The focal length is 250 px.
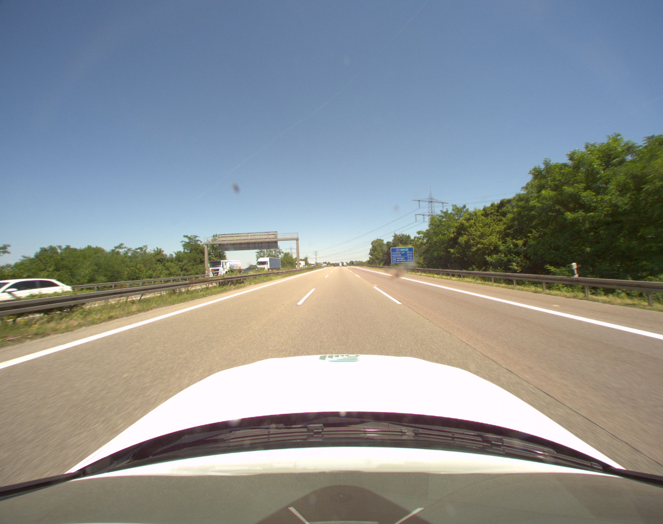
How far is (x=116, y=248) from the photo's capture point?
33.8m

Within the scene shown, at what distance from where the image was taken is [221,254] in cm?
6141

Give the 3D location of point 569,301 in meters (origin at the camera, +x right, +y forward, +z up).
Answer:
(8.19, 8.70, -1.41)

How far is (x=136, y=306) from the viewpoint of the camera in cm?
879

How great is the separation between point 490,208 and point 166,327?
3252cm

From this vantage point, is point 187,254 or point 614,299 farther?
point 187,254

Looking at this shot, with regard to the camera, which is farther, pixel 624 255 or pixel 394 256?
pixel 394 256

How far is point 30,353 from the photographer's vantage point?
14.6 ft

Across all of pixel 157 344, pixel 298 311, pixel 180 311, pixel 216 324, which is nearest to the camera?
pixel 157 344

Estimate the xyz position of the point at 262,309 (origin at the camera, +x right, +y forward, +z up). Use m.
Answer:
(-2.52, 8.48, -1.64)

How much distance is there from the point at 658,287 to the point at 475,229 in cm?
1934

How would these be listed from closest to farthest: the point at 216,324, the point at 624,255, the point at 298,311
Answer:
the point at 216,324, the point at 298,311, the point at 624,255

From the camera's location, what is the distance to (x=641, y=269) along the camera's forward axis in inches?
423

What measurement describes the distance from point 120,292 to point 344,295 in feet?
28.4

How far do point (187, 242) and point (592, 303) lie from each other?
60479 millimetres

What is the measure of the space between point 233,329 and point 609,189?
18.7 metres

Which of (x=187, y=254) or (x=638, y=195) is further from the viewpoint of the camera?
(x=187, y=254)

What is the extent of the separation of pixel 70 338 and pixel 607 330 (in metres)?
11.6

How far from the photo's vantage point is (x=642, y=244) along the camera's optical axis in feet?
34.6

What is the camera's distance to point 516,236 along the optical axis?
2185 centimetres

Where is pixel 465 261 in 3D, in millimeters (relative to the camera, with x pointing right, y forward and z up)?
(14199, 27294, -157)

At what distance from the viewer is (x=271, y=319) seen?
6.85 meters

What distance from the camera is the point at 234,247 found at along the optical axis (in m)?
51.6
